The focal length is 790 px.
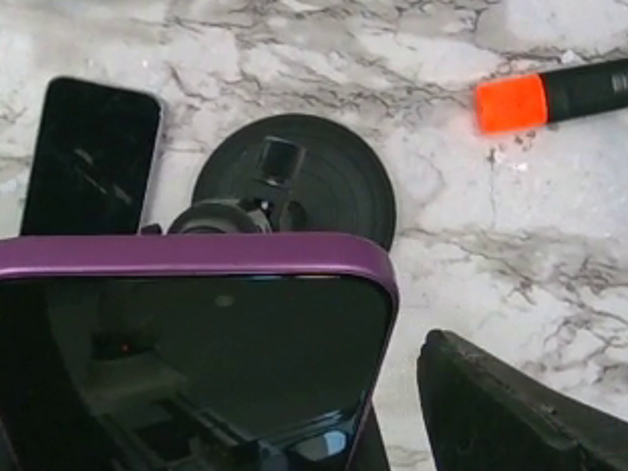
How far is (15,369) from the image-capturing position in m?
0.13

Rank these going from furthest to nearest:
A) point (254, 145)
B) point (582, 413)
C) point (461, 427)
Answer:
point (254, 145)
point (461, 427)
point (582, 413)

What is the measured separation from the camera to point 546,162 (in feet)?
1.46

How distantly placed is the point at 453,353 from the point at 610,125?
347 millimetres

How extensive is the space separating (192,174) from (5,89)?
122mm

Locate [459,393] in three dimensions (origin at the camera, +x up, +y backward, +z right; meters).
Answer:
(-0.025, -0.128, 0.023)

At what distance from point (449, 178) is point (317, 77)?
0.301ft

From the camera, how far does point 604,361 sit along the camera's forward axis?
1.470 ft

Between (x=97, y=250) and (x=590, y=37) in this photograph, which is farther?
(x=590, y=37)

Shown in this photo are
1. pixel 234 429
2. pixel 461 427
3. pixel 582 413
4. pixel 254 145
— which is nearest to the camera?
pixel 582 413

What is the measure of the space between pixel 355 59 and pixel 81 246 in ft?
1.14

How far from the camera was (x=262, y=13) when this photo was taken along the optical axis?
0.44m

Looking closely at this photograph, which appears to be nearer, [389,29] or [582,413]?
[582,413]

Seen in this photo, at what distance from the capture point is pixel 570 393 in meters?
0.45

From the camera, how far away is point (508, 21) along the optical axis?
441 millimetres

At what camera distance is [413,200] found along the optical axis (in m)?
0.45

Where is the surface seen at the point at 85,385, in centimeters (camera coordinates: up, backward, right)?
(-2.6, -13.2, -3.9)

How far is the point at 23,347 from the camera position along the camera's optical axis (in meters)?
0.12

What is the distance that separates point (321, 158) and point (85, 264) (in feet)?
1.05

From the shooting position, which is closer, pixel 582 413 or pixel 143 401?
pixel 582 413

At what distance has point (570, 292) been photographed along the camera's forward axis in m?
0.45

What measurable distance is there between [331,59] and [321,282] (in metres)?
0.34

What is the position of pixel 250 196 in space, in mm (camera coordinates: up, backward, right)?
(15, -296, -24)
